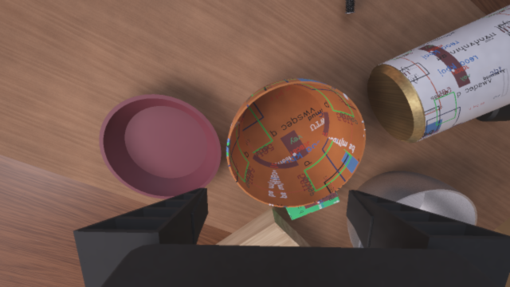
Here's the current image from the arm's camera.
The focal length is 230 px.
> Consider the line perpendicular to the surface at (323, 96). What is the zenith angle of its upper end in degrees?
70 deg
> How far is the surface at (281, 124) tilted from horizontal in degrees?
0 deg
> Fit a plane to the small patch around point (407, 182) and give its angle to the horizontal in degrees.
83 deg
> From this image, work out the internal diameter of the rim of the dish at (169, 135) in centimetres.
9 centimeters
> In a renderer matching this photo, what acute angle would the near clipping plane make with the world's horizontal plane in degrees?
26 deg
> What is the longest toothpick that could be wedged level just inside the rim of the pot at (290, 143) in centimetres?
10 centimeters
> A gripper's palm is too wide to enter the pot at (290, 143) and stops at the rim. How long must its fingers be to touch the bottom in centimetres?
5 centimeters
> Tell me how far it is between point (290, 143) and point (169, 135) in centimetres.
11 centimeters
